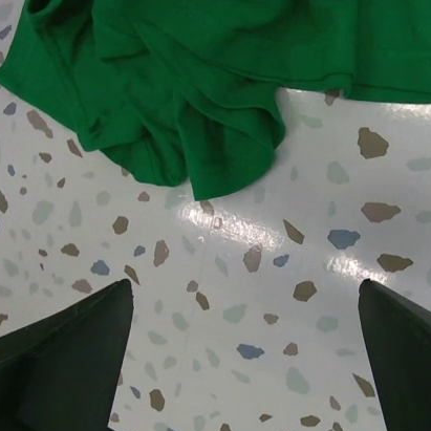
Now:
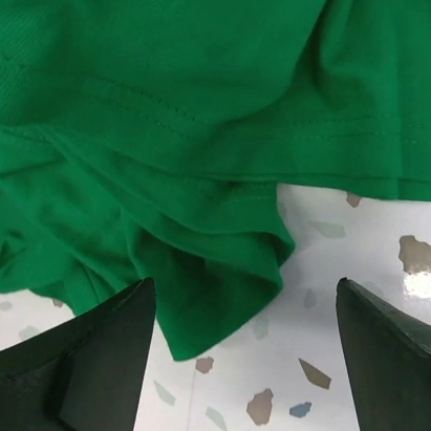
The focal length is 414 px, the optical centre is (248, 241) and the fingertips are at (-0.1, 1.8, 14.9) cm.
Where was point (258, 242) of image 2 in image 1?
[260, 124]
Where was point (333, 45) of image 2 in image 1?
out of view
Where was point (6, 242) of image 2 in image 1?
[99, 117]
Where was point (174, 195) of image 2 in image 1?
[207, 78]
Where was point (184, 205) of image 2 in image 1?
[213, 86]
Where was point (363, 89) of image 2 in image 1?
[332, 15]
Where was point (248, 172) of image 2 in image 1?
[257, 73]
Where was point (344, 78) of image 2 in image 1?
[321, 8]
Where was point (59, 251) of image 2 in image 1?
[132, 116]
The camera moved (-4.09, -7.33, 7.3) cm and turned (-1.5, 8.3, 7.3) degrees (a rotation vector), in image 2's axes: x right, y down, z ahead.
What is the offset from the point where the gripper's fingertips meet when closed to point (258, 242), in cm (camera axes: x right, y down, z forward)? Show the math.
Same point in image 1: (260, 124)
Lens distortion: small
Corrected for the turn = (260, 124) rotated by (1.5, -8.3, -7.3) degrees = (184, 114)
Shift in y = 114 - 242 = -128 px
Pixels from centre = 114 - 241 = -127 px
Depth = (focal length * move down - pixels from centre * move ahead) / shift = (414 * (-7.33) - (-127) * 7.3) / (-128) = (-3034.62 - (-927.1)) / (-128) = -2107.52 / (-128) = 16.5 cm
Right of the camera = (x - centre x) * depth / focal length = (258 - 248) * 16.5 / 414 = 0.4 cm
Down from the camera = (y - centre y) * depth / focal length = (242 - 241) * 16.5 / 414 = 0.0 cm
Offset = (right, down, depth) - fingertips = (0.4, 0.0, 16.5) - (-0.1, 1.8, 14.9) = (0.5, -1.8, 1.6) cm
Between the fingers? no
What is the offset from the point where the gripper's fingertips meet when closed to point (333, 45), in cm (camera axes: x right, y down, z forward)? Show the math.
Same point in image 1: out of view, so can't triangulate
Depth ~ 13.6 cm
Right of the camera = (x - centre x) * depth / focal length = (333 - 248) * 13.6 / 414 = 2.8 cm
Down from the camera = (y - centre y) * depth / focal length = (45 - 241) * 13.6 / 414 = -6.4 cm
Offset = (right, down, depth) - fingertips = (2.8, -6.4, 13.6) - (-0.1, 1.8, 14.9) = (2.9, -8.2, -1.3) cm
Between the fingers? no
